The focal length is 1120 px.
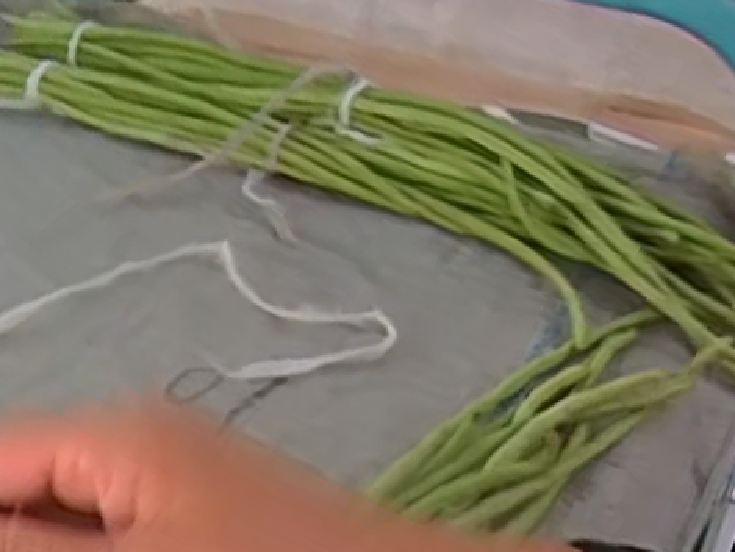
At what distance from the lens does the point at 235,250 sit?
20.88 inches

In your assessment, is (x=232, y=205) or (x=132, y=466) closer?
(x=132, y=466)

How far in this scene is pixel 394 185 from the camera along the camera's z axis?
1.960 ft

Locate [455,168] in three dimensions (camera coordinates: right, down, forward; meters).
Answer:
(0.046, -0.056, 0.591)

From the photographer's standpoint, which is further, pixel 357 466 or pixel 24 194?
pixel 24 194

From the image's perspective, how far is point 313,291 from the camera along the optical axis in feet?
1.69

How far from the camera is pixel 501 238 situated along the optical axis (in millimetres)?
567

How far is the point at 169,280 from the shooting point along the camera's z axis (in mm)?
523

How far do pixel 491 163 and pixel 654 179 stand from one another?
0.395 ft

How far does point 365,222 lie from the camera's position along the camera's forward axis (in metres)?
0.59

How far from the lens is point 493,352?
489 millimetres

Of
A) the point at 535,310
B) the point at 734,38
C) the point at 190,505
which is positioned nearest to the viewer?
the point at 190,505

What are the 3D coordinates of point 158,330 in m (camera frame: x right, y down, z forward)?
(-0.092, 0.024, 0.493)

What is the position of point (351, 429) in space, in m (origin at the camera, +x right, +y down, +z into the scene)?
(-0.006, 0.060, 0.439)

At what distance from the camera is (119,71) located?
0.68 m

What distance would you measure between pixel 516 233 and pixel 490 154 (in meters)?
0.05

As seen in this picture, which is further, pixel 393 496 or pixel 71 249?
pixel 71 249

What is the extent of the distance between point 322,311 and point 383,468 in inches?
4.32

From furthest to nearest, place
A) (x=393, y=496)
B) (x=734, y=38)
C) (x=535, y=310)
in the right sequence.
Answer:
(x=734, y=38) > (x=535, y=310) > (x=393, y=496)

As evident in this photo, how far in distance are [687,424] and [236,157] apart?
297 millimetres

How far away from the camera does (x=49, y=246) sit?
1.817 ft

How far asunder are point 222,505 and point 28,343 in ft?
0.81

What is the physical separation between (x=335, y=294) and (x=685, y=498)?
180mm
